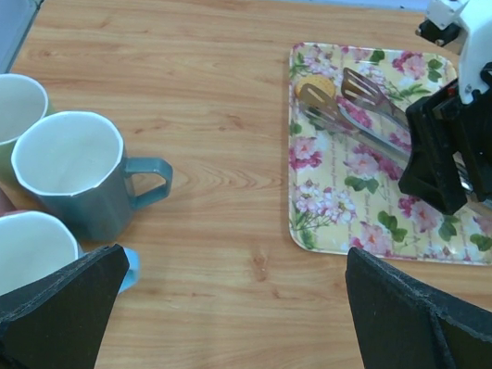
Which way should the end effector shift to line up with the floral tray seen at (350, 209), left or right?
That's right.
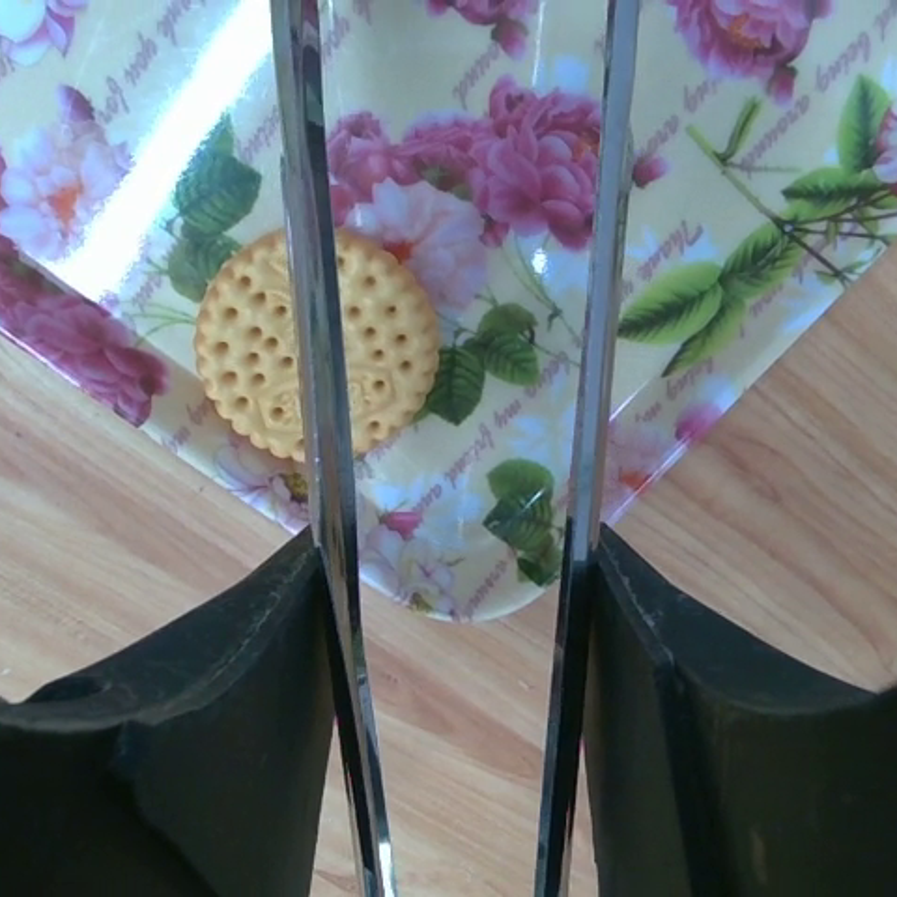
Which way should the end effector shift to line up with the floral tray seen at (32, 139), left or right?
That's left.
